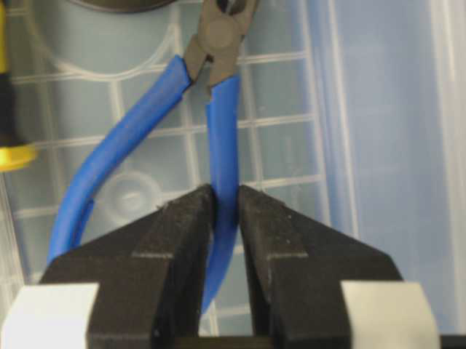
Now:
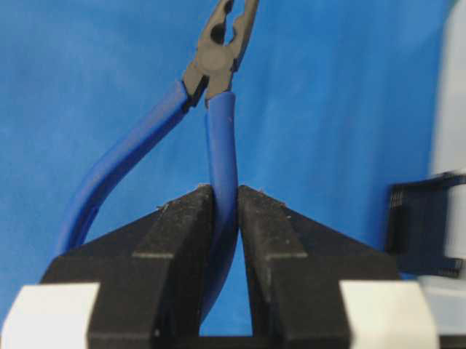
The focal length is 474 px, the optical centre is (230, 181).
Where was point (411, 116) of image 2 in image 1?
out of view
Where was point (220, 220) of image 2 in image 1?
moved
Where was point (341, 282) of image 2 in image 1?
on the gripper
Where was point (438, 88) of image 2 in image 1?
out of view
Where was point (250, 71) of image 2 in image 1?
out of view
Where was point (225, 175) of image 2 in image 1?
moved
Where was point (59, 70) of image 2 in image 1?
out of view
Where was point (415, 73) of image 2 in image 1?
out of view
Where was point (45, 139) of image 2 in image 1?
out of view
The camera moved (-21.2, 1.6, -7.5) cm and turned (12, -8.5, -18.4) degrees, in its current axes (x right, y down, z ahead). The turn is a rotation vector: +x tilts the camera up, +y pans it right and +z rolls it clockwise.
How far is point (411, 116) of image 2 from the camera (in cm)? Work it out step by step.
Same point in image 1: out of view, so can't triangulate
Estimated depth ≈ 27.7 cm
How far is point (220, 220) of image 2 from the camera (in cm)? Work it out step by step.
Same point in image 1: it moved, so can't triangulate
Estimated depth ≈ 13.6 cm
